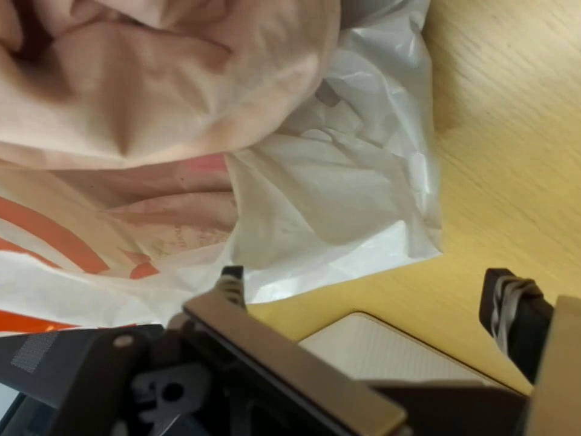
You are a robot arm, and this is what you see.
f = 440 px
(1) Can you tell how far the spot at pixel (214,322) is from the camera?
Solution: 110 mm
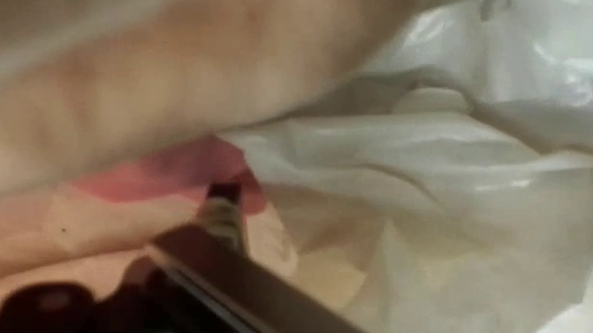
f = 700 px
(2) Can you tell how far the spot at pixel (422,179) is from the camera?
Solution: 158 mm
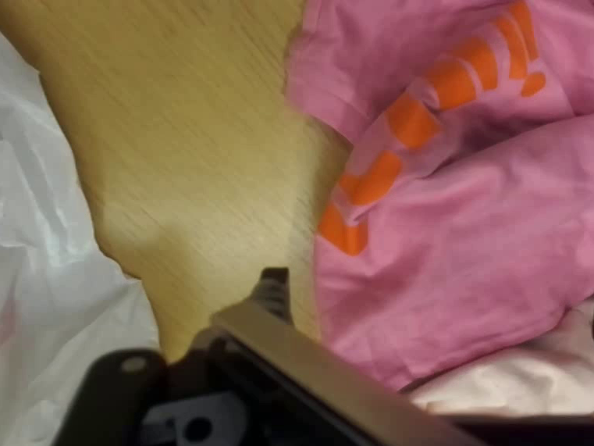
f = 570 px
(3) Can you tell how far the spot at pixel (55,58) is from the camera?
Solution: 268 mm
